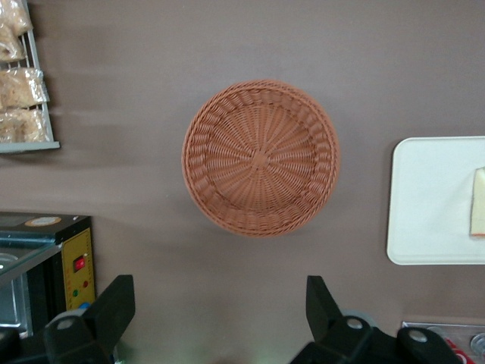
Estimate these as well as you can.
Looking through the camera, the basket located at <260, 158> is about 59 cm away.
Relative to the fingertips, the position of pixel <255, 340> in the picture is lower.
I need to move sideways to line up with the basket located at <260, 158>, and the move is 5 cm right.
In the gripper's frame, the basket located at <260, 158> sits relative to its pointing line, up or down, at 3 cm up.
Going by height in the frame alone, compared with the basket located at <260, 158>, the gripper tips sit lower.
